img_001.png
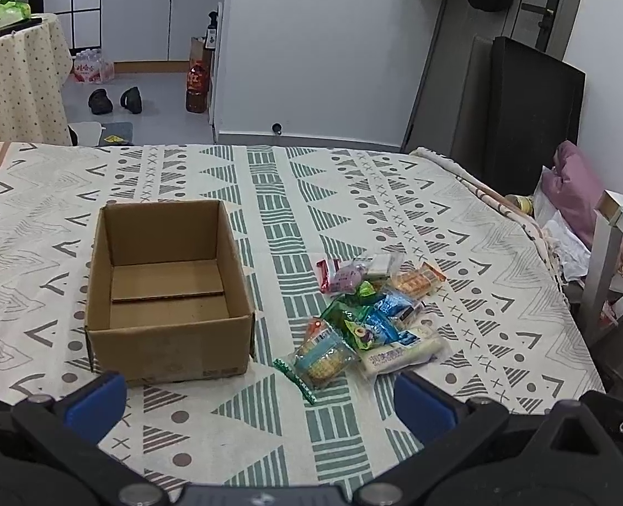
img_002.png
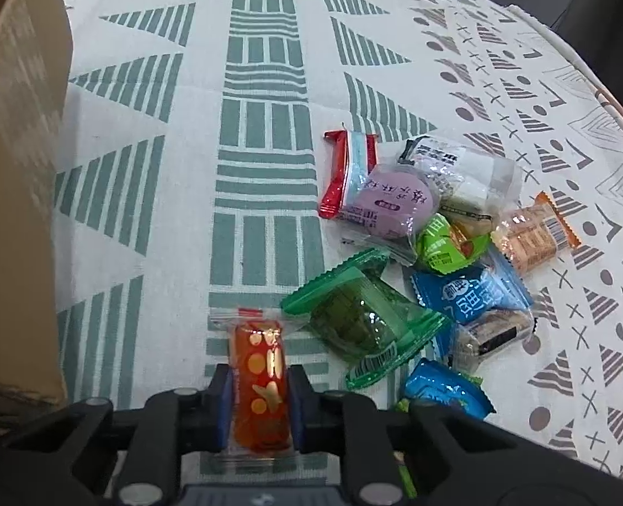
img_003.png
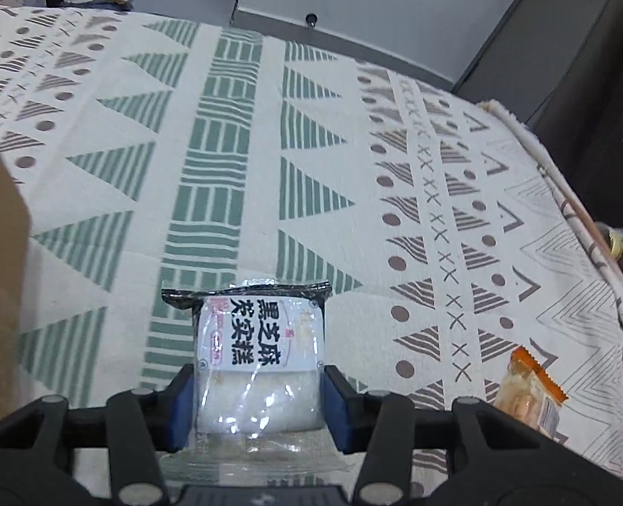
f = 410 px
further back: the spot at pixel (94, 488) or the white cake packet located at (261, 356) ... The spot at pixel (94, 488).
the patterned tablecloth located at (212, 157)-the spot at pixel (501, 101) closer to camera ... The patterned tablecloth located at (212, 157).
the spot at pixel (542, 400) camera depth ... 17.0 cm.
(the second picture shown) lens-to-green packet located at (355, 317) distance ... 16.2 cm.
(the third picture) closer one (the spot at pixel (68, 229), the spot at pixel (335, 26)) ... The spot at pixel (68, 229).
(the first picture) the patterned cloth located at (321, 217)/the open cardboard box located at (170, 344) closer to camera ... The open cardboard box.
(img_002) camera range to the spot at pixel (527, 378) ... 21.1 cm.
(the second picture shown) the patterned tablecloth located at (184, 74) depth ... 23.7 cm.
